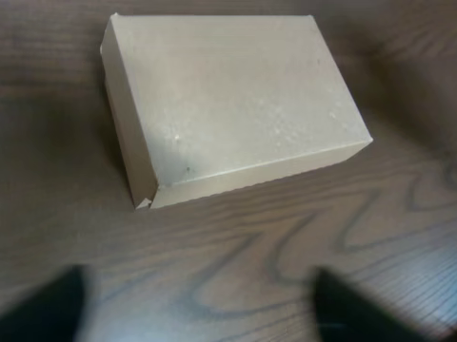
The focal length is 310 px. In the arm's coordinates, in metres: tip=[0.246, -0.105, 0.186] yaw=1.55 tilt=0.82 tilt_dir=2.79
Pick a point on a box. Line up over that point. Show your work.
Box: pixel (237, 117)
Where the gripper would land: (120, 273)
Error right in the image ≈ 0.063 m
Error up in the image ≈ 0.110 m
Image right, in the arm's axes = (cos(yaw), sin(yaw)) = (cos(1.55), sin(1.55)) = (0.021, 1.000)
Image up, in the arm's axes = (-sin(yaw), cos(yaw)) = (-1.000, 0.021)
Move = error right × image right + error up × image up = 0.063 × (0.021, 1.000) + 0.110 × (-1.000, 0.021) = (-0.109, 0.065) m
Goal = tip + move = (0.246, -0.105) + (-0.109, 0.065) = (0.137, -0.040) m
Distance to move = √((-0.109)² + 0.065²) = 0.127 m
Lined up before the move (within 0.02 m)? 0.127 ≥ 0.02, so no
